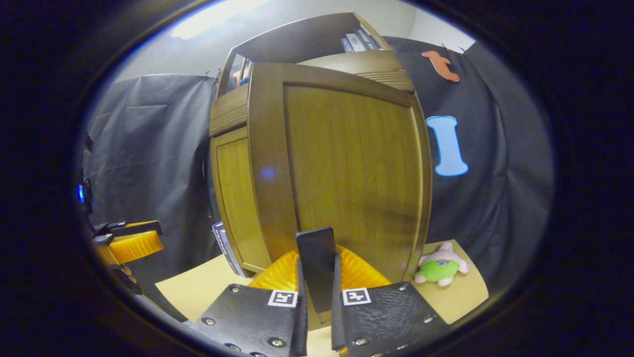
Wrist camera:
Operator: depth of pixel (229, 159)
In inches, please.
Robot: Approximately 15.3 inches
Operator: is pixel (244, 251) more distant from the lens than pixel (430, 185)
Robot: Yes
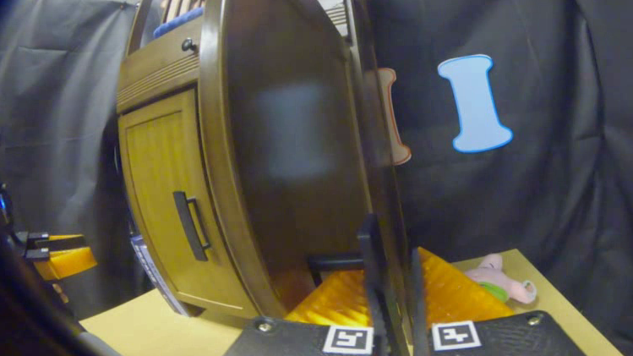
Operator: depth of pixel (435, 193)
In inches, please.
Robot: Approximately 28.2 inches
